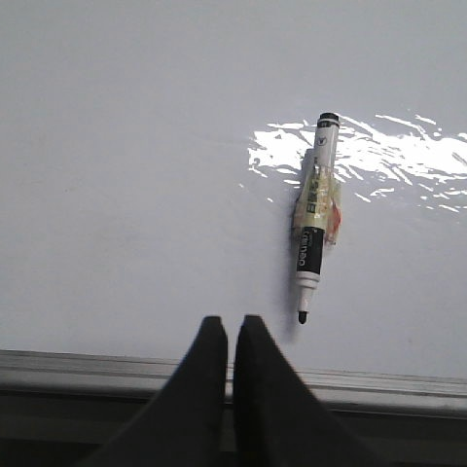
The distance from the fingertips to the uncapped black marker at <316, 208> is 18.7 cm.
